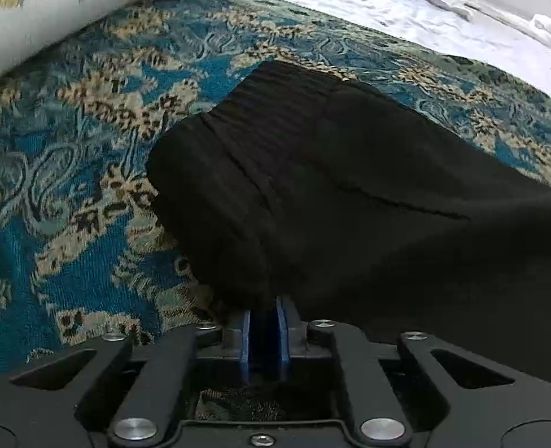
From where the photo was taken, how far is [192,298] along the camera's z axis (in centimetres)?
16.9

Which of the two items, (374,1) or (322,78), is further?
(374,1)

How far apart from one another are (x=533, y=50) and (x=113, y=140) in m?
0.928

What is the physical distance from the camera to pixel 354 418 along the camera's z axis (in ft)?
0.210

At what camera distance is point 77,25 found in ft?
1.042

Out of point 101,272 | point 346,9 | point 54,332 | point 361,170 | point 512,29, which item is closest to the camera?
point 54,332

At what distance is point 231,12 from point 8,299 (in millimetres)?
426

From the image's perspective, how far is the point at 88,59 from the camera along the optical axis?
0.307 m

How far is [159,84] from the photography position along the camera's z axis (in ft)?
0.963

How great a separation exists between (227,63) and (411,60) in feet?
0.759

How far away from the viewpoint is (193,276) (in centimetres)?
17.4

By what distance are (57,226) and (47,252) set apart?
0.65 inches

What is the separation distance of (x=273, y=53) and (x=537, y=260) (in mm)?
291

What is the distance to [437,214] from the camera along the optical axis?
7.23 inches

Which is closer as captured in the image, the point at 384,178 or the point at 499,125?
the point at 384,178

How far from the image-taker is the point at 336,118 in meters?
0.206

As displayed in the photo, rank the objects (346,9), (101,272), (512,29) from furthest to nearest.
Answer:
(512,29) > (346,9) > (101,272)

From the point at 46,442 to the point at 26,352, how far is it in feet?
0.323

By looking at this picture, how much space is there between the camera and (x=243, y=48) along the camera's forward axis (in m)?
0.365

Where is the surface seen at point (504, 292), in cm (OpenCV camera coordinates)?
(10.5, 3.2, 17.2)

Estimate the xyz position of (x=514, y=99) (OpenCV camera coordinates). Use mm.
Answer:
(293, -148, 440)

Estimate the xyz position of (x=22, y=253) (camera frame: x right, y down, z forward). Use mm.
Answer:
(-110, 14, 161)
